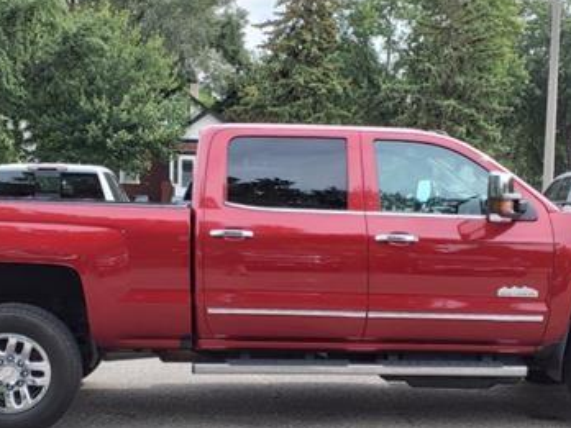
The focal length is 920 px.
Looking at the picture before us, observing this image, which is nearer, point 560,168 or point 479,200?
point 479,200

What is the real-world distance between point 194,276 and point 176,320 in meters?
0.33

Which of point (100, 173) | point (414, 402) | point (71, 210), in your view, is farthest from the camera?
point (100, 173)

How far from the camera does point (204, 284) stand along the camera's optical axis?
19.5 ft

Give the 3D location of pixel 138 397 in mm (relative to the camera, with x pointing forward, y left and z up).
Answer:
(7195, 1170, -1462)

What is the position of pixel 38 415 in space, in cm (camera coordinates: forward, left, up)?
(582, 159, -130)

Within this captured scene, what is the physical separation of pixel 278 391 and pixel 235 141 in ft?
7.57

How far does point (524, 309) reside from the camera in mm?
6051

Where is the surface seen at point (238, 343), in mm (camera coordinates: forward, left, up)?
(6134, 316, -875)

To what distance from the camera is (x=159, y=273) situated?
19.4ft

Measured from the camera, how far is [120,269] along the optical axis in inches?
232

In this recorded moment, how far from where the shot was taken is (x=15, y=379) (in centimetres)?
584

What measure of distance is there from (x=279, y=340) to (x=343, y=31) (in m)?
38.8

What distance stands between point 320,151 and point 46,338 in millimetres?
2192

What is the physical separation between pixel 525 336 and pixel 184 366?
3845 millimetres

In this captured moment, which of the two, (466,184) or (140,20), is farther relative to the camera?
(140,20)

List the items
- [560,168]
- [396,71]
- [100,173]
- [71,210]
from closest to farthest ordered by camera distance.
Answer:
[71,210]
[100,173]
[396,71]
[560,168]

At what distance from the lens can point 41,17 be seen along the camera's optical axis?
2219 cm

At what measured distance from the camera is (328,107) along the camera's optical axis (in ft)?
128

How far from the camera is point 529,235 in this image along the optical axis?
239 inches

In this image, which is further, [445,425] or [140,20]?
[140,20]

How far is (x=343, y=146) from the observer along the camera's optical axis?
6249 millimetres

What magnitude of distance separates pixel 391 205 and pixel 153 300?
1.70 metres
